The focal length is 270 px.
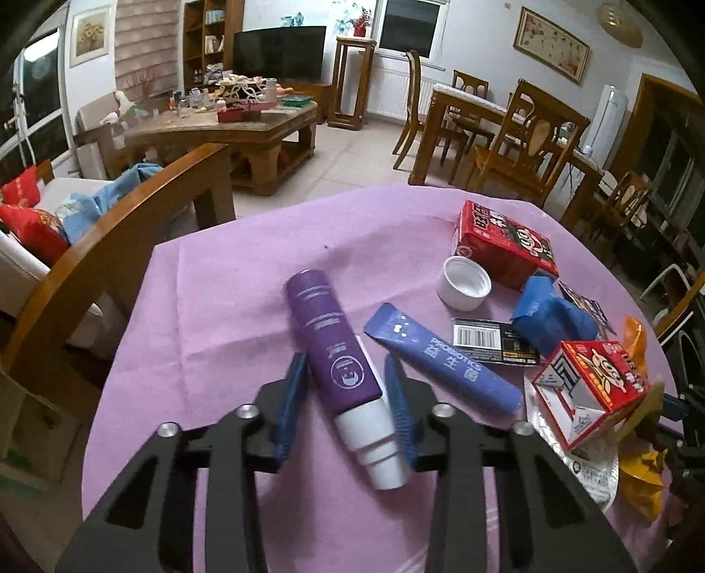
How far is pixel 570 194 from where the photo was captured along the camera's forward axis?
2.161 metres

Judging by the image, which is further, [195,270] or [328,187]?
[328,187]

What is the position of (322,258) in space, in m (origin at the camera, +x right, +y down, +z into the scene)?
(-0.017, -0.027, 0.193)

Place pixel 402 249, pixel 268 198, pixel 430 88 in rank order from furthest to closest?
pixel 430 88
pixel 268 198
pixel 402 249

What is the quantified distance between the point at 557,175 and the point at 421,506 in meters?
1.670

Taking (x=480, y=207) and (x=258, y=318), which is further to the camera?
(x=480, y=207)

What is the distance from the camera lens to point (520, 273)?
185 millimetres

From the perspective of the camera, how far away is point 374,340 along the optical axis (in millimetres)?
153

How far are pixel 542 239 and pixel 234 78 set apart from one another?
92.89 inches

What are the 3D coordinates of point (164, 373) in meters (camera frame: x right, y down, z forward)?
(-0.100, 0.043, 0.122)

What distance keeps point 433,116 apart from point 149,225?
5.696 feet

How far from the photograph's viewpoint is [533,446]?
5.7 centimetres

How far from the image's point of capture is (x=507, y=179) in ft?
4.106

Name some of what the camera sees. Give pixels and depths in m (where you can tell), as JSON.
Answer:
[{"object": "purple tube", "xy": [328, 344], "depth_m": 0.123}, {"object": "wooden armrest", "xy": [110, 238]}, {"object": "purple cloth", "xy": [220, 273], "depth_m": 0.173}, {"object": "blue tube", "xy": [445, 364], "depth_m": 0.136}, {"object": "white cap", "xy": [464, 282]}]

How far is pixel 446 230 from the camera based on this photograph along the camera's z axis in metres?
0.234

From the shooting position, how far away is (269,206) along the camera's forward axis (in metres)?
1.486

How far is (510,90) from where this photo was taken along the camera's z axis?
2071mm

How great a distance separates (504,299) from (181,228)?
0.878 metres
